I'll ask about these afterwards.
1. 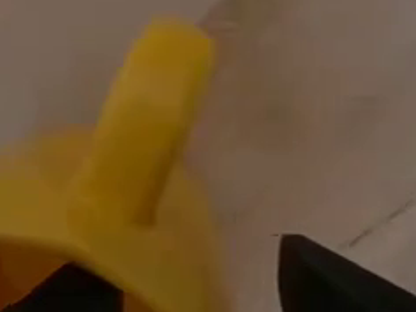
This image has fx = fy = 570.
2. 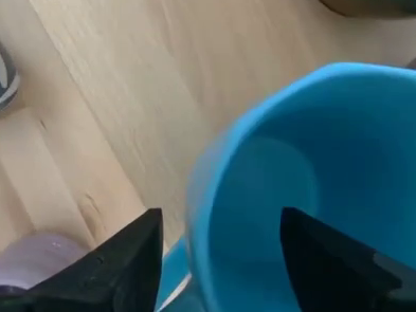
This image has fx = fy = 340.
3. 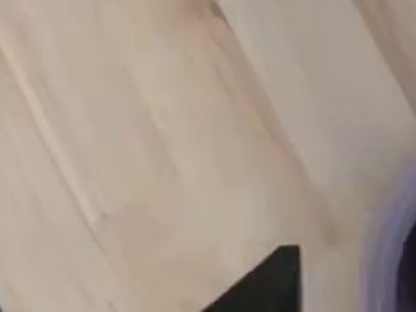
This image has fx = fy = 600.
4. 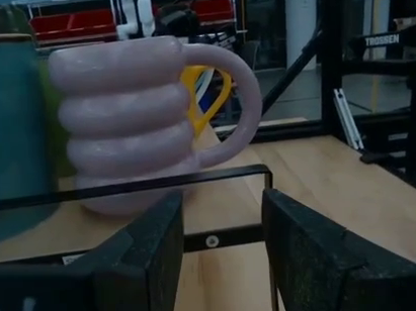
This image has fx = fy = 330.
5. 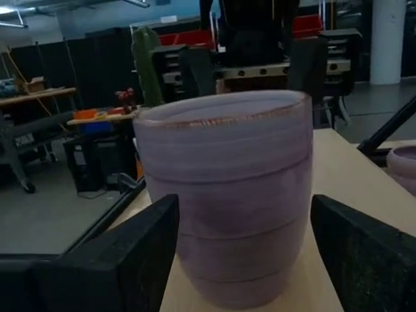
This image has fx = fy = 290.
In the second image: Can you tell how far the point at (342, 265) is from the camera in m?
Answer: ~0.071 meters
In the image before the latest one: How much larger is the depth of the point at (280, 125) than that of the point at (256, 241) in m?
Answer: ~0.631 meters
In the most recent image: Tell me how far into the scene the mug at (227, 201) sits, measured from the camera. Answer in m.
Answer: ~0.117 meters
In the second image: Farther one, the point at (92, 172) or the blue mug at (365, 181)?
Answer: the point at (92, 172)
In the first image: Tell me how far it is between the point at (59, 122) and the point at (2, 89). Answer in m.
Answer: ~0.020 meters
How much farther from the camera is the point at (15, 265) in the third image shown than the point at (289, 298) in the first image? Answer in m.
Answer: 0.173 meters
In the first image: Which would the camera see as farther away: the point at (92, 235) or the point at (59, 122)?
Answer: the point at (59, 122)
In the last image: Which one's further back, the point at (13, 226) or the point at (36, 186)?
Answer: the point at (36, 186)
